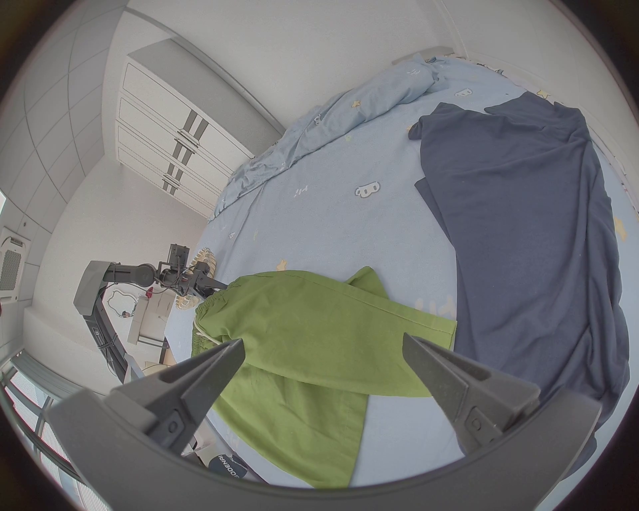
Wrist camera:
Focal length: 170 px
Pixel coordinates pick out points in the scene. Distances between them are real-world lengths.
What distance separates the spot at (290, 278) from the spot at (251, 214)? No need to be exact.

They're about 0.46 metres apart.

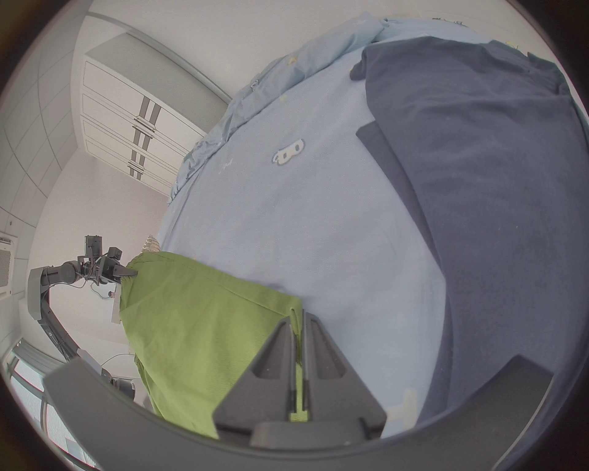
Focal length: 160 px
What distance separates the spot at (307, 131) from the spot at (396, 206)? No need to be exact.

They're about 0.16 metres apart.

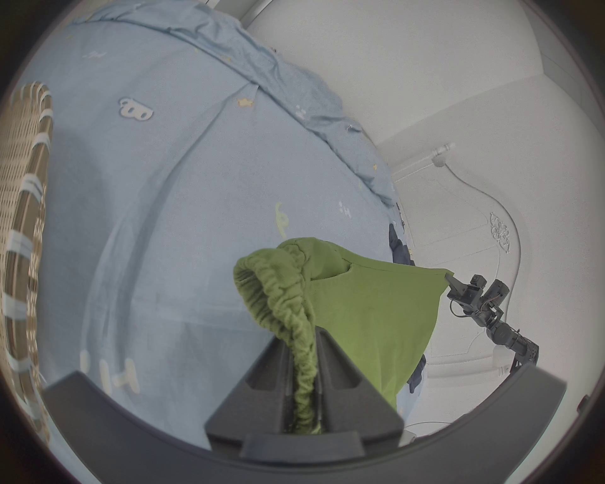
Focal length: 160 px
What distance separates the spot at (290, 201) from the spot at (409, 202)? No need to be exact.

They're about 1.07 metres apart.

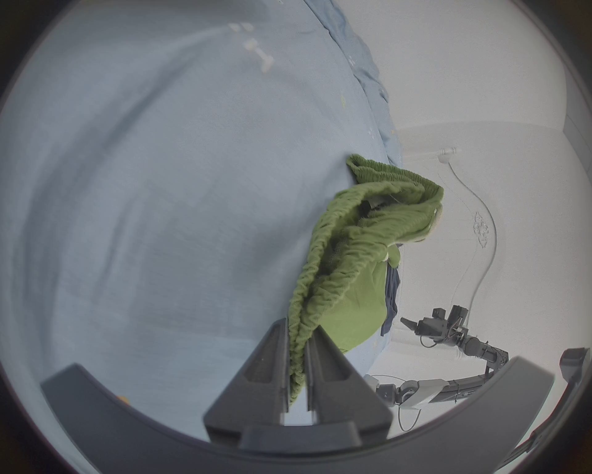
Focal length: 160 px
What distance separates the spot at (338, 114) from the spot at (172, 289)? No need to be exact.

They're about 0.29 metres apart.

